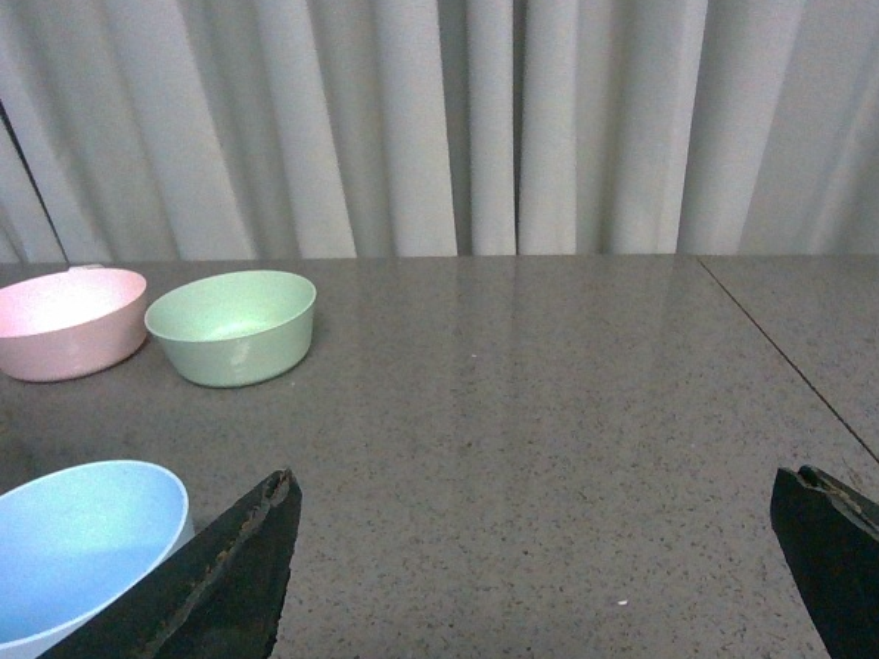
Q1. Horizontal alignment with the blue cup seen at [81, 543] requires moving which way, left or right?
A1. left

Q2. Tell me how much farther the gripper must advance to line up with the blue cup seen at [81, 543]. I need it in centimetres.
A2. 8.1

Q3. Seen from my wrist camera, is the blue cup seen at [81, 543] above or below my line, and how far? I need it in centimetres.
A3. down 10.7

